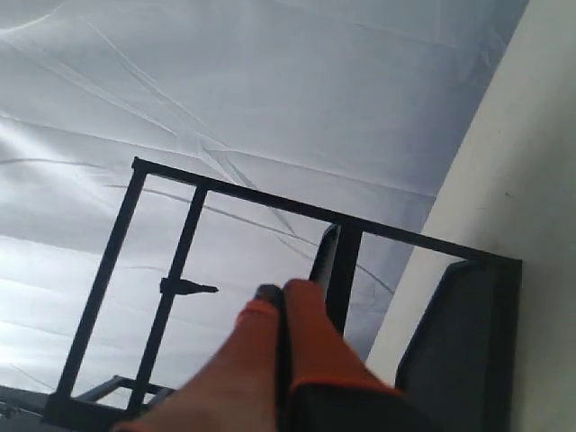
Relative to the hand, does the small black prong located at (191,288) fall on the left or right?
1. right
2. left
2. left
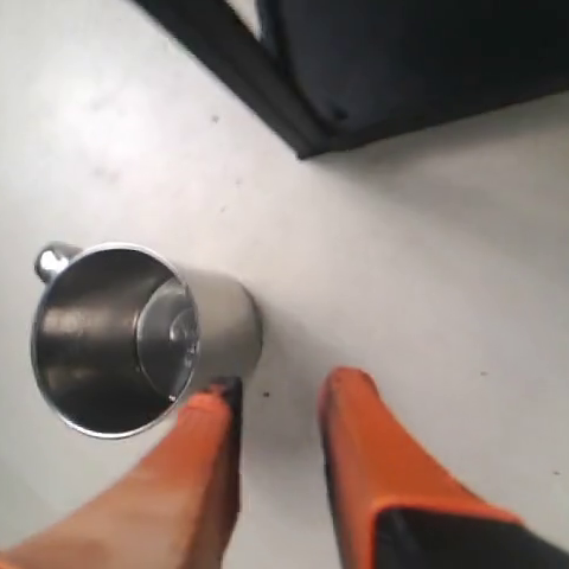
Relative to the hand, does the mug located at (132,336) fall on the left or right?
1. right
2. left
2. left
